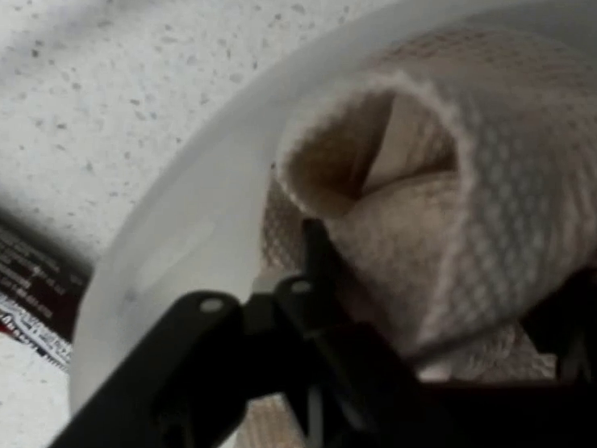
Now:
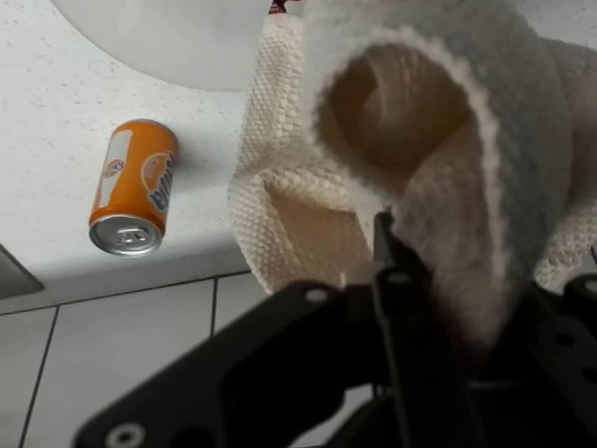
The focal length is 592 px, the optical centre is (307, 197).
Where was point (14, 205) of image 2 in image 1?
out of view
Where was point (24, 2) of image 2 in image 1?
hidden
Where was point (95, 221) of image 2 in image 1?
out of view
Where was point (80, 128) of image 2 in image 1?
out of view
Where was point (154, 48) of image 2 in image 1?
out of view
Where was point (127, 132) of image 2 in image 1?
out of view
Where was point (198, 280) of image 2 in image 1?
out of view
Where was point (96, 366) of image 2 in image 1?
out of view
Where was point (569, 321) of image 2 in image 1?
on the gripper
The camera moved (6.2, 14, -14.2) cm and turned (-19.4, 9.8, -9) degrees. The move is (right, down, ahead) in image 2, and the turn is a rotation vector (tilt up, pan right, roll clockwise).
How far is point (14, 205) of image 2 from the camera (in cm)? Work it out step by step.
Same point in image 1: out of view, so can't triangulate
Depth by eye ~ 57.4 cm
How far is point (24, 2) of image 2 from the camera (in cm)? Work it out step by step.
Same point in image 1: hidden, so can't triangulate
Depth by eye ~ 40.9 cm
